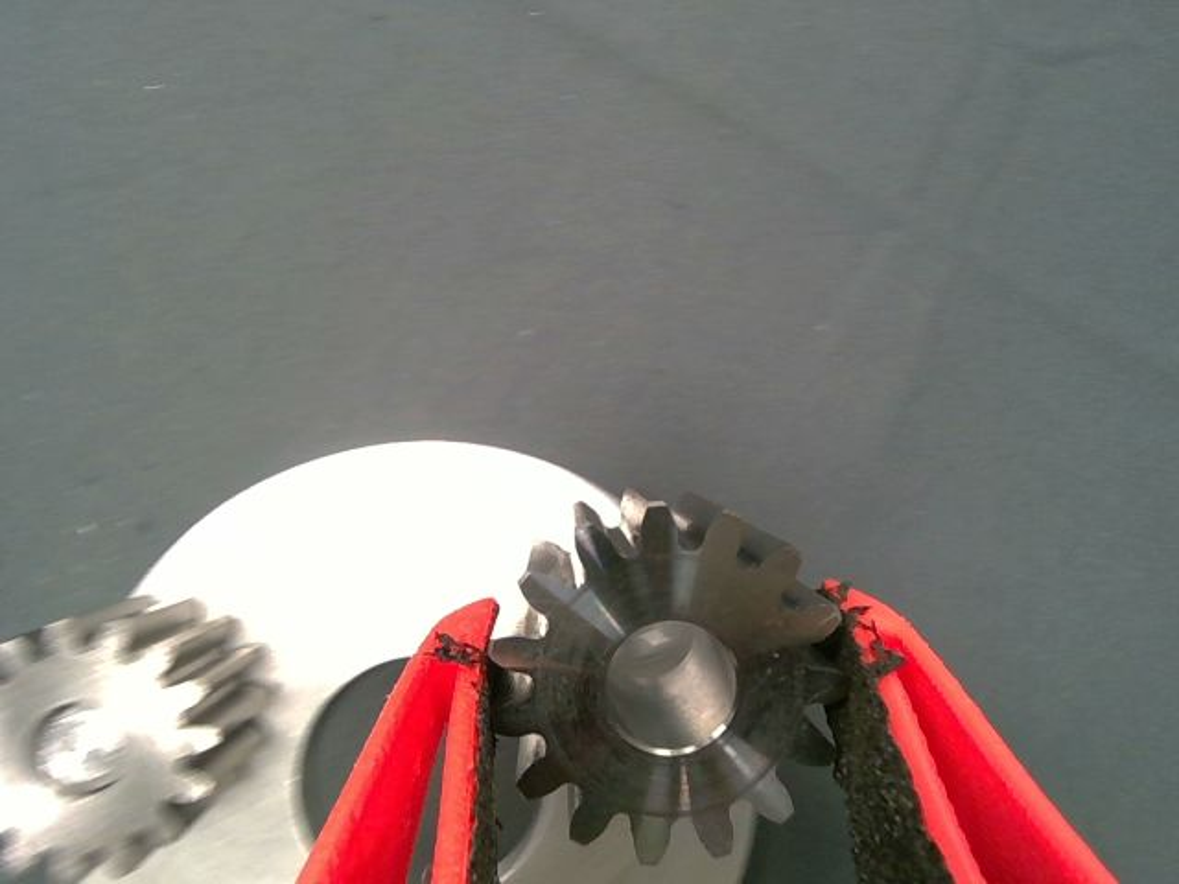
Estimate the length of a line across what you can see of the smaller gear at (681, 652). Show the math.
Real span ~ 3.7 cm
Edges: (616, 813), (737, 518)
Span in pixels = sqrt((737 - 616)**2 + (813 - 518)**2) = 319 px
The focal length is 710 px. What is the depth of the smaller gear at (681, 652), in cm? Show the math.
Distance from the camera = focal length * real span / span in pixels = 710 * 3.7 / 319 = 8.2 cm
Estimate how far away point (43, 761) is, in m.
0.112
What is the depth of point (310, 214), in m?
0.155
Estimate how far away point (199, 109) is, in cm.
15.3
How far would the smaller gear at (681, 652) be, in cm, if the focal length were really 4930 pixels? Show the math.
Distance from the camera = focal length * real span / span in pixels = 4930 * 3.7 / 319 = 57.2 cm
